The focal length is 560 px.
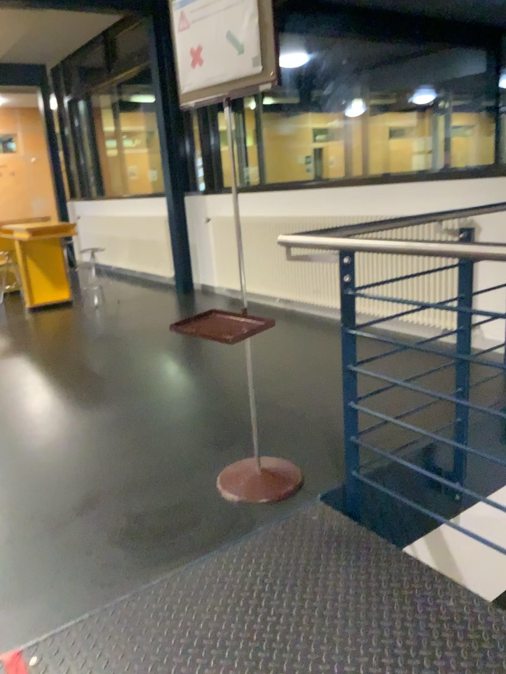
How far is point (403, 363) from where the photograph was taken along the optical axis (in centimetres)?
292

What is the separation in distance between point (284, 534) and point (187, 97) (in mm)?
1592

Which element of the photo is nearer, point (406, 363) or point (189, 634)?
point (189, 634)

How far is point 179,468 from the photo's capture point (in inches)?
96.7

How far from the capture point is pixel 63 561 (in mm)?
1885

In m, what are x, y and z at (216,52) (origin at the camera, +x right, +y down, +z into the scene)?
(-0.12, -0.92, 1.87)

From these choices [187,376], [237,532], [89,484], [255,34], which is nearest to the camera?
[255,34]

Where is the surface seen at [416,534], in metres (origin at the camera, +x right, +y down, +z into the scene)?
(0.69, 0.86, 2.37)

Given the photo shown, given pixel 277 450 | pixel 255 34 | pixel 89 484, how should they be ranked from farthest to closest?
1. pixel 277 450
2. pixel 89 484
3. pixel 255 34

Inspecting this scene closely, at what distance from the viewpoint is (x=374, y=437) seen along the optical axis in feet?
8.14

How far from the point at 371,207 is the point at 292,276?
0.96 metres

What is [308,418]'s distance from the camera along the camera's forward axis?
2.86 metres

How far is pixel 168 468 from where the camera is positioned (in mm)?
2463

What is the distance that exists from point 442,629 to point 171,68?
2.01 metres

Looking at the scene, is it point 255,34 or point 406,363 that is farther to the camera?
point 406,363

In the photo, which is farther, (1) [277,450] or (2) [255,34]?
(1) [277,450]

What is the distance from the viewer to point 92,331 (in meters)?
4.92

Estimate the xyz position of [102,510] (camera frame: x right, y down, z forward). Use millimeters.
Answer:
(-573, 697, 2168)

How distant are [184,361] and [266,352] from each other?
580mm

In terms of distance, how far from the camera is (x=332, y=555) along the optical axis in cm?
182

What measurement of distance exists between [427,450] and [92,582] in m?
1.43

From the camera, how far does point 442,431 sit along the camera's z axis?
2.34 meters

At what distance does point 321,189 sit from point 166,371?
2.06 meters
